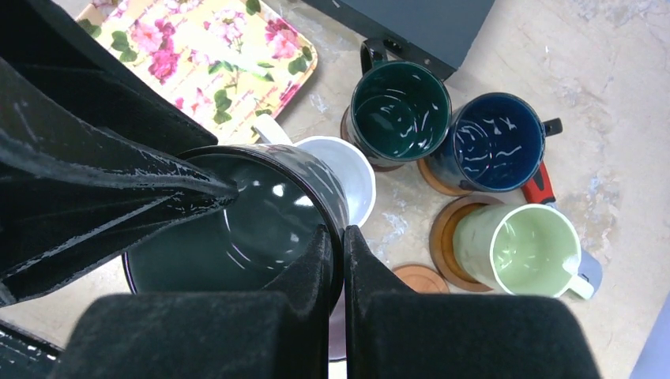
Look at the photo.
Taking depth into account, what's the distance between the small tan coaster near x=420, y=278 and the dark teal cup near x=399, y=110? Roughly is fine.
About 19 centimeters.
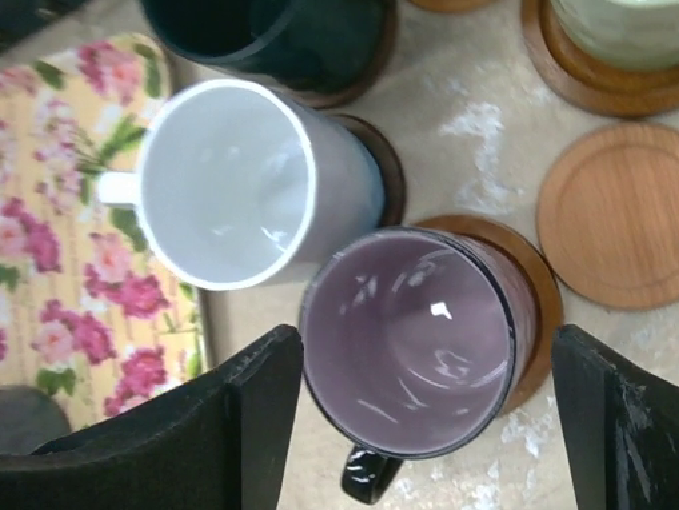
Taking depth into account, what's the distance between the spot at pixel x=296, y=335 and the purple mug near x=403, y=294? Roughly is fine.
About 16 centimeters.
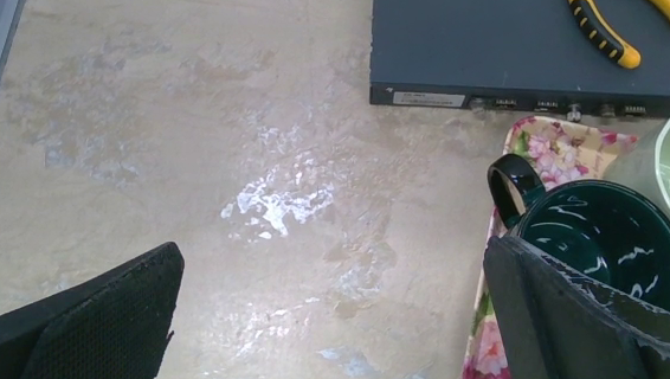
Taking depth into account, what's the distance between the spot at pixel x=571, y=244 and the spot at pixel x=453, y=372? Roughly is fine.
About 11 centimeters.
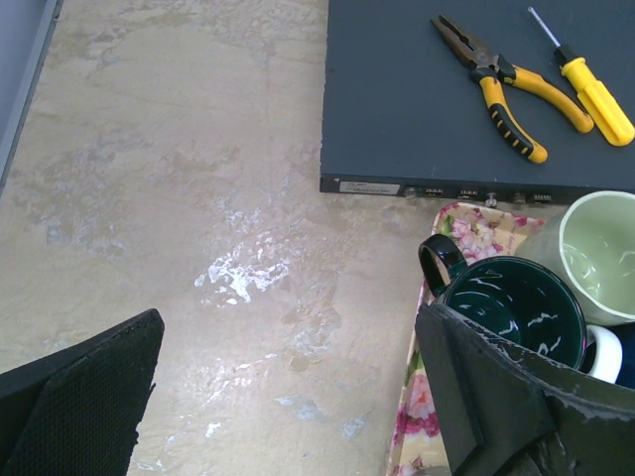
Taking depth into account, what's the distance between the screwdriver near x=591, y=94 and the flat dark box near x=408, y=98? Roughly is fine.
About 15 centimeters.
